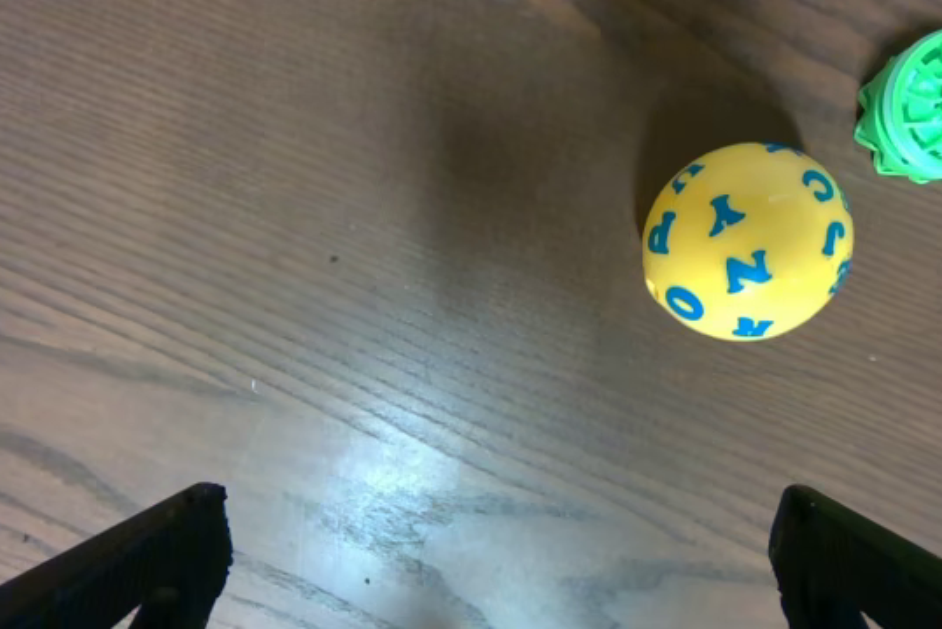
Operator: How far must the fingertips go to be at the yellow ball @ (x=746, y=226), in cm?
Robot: Around 12.0cm
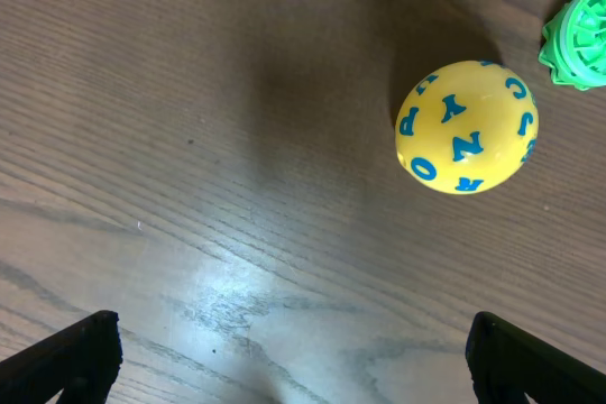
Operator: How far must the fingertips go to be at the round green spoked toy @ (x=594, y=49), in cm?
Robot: Around 21.9cm
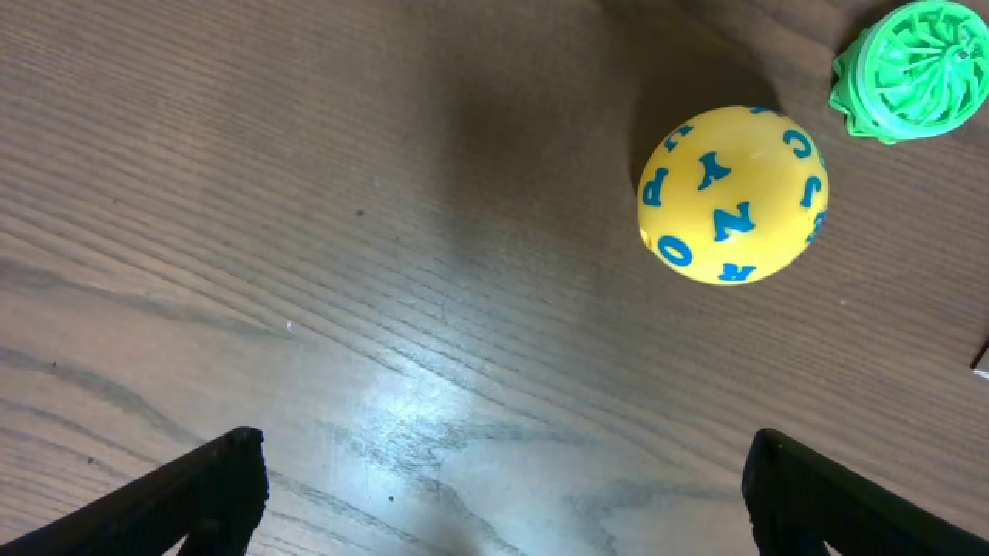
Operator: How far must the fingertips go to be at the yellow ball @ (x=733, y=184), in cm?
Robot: Around 12.1cm
